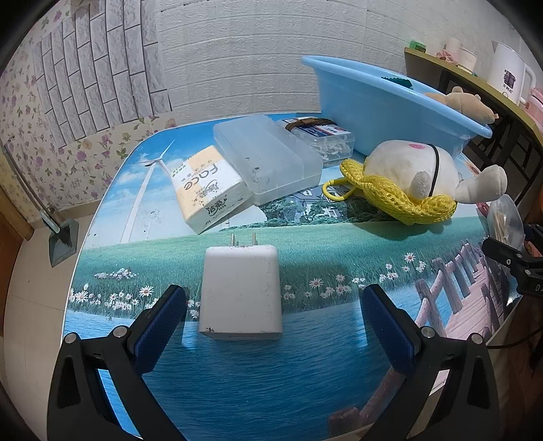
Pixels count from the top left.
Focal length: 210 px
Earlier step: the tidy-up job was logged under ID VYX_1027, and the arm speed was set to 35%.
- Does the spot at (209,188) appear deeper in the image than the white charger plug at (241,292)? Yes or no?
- Yes
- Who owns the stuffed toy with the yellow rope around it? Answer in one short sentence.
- I can't tell from the photo who owns the stuffed toy.
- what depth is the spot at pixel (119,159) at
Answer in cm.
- I'd say 69.8 cm.
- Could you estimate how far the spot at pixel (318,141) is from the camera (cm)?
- 16.4 cm, roughly.
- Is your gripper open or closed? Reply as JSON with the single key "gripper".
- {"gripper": "open"}
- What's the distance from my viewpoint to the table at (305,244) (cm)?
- It's roughly 13.5 cm from the lens.
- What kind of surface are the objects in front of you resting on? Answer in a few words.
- A table with a beach-scene print
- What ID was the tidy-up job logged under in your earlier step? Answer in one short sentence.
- The tidy-up job was logged under ID VYX_1027.
